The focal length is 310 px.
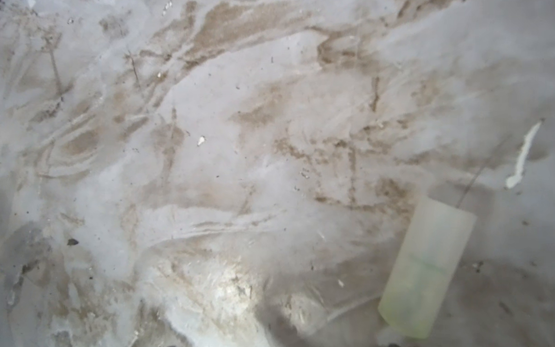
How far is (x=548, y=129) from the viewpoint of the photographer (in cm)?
8.5

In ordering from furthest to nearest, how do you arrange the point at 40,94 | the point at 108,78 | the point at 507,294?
the point at 40,94 > the point at 108,78 > the point at 507,294

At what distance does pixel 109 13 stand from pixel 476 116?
0.537 feet

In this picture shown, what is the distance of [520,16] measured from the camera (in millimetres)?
89

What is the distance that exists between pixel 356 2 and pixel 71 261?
171mm

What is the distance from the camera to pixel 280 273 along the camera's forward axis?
113 mm

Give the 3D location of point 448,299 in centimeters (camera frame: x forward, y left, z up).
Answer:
(9.2, -5.2, -3.6)

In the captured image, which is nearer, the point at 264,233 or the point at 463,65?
the point at 463,65

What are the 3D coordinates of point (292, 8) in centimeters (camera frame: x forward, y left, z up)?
(11.6, -0.6, 5.7)

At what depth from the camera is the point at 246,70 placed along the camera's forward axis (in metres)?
0.12

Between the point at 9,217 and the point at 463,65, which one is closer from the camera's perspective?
the point at 463,65

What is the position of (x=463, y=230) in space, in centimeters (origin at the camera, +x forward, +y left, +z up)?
(9.1, -5.6, -1.6)

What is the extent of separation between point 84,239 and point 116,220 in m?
0.02

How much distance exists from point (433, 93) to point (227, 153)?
0.249ft

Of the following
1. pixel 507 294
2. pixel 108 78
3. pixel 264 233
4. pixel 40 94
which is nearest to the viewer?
pixel 507 294

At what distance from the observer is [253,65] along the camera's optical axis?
0.399ft

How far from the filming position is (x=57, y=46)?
16.8 centimetres

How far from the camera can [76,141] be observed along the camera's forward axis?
16.0 centimetres

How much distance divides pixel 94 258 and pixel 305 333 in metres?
0.11

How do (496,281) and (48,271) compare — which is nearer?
(496,281)

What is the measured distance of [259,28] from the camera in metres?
0.12

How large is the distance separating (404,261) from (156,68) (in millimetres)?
126

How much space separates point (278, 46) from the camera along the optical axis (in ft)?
0.39
